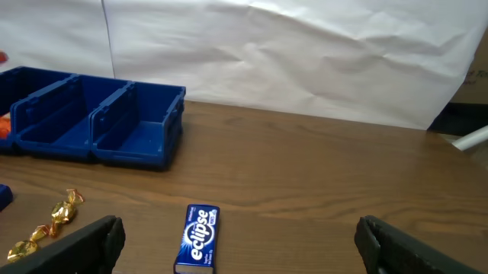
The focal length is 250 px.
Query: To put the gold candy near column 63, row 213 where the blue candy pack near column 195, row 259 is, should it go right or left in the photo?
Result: right
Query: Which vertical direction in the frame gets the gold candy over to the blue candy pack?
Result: down
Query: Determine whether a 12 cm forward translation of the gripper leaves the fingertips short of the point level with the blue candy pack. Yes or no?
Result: no
